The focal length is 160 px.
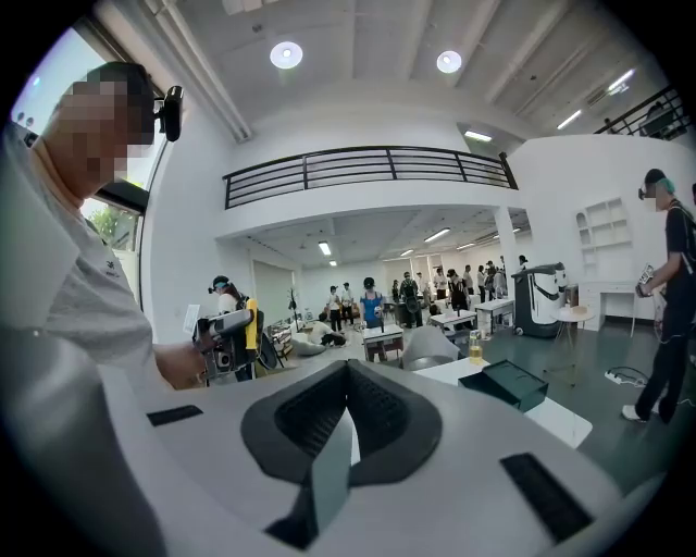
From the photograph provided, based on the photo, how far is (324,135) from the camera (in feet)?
8.748

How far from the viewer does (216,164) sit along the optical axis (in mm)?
2267

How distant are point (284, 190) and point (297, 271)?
12.736ft

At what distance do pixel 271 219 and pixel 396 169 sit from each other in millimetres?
2379

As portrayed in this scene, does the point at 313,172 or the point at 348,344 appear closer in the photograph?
the point at 313,172

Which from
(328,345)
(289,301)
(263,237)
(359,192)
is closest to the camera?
(359,192)

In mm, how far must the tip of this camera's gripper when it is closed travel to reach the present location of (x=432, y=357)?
1518

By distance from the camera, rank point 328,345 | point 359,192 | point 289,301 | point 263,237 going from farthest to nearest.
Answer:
point 289,301
point 328,345
point 263,237
point 359,192

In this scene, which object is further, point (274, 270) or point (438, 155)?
point (274, 270)

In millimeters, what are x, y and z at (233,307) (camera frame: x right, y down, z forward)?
(-1134, 263, 1412)

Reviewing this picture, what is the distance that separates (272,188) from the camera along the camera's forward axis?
8.507ft

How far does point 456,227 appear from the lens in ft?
14.602

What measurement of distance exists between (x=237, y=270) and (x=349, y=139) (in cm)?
347.9

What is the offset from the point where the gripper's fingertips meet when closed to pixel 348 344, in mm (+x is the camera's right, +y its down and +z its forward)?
(0, 1692, 4216)

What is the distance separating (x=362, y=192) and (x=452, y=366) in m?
2.527

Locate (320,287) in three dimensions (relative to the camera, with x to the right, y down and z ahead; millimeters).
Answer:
(-1106, 281, 6300)

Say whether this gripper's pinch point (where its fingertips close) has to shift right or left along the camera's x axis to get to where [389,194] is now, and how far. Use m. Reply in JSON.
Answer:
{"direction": "right", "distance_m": 0.665}

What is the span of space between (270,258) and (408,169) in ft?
13.735

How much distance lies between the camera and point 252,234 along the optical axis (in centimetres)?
330.1

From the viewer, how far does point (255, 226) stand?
239.7cm

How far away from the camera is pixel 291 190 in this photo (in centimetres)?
260.4

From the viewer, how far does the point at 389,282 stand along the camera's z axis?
632.8cm

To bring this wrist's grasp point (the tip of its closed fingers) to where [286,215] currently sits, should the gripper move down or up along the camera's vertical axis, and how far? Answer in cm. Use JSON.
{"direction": "up", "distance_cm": 107.1}

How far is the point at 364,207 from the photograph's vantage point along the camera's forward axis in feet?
7.916

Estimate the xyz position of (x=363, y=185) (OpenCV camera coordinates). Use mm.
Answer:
(240, -1524, 2412)

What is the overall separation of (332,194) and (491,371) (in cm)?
271.6

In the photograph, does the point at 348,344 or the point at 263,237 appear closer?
the point at 263,237
